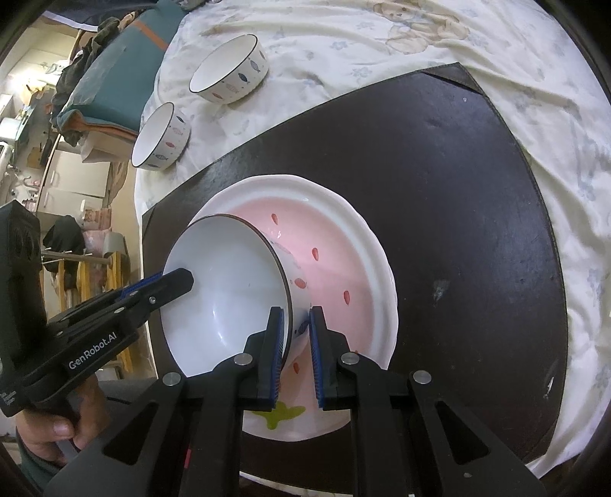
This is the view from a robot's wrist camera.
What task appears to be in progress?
The gripper appears to be placing a bowl on a plate or lifting it off.
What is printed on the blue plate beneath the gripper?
The plate is pink and white, with small red marks.
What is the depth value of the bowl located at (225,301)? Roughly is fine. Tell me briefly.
About 0.16 m from the camera.
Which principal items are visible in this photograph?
Three bowls, a plate, a dark mat, a patterned cloth, a gripper and a hand.
